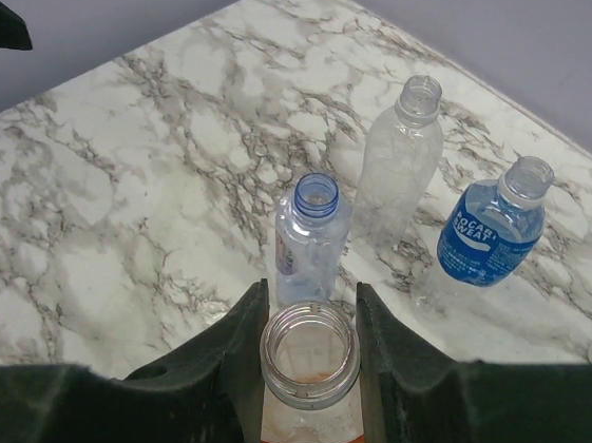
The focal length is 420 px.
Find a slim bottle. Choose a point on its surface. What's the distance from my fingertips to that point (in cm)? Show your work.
Where the fingertips would meet: pixel (317, 294), depth ~ 14.9 cm
Slim bottle: pixel (404, 142), depth ~ 31.4 cm
Ahead = object depth - fingertip depth = 31.4 - 14.9 = 16.5 cm
Right of the fingertips ~ 6.0 cm
Down from the fingertips ~ -9.3 cm
Total distance = sqrt(ahead**2 + right**2 + down**2) = sqrt(16.5**2 + 6.0**2 + (-9.3)**2) = 19.9 cm
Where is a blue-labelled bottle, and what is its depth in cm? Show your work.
Position in the image: (493, 227)
Edge pixels: (448, 217), (521, 261)
Size in pixels = sqrt((521 - 448)**2 + (261 - 217)**2) = 85 px
Physical size ~ 6.2 cm
Distance from the camera = focal length * physical size / size in pixels = 420 * 6.2 / 85 = 30.6 cm
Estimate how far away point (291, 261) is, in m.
0.311
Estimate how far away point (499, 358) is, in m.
0.416
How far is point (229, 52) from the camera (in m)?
0.595
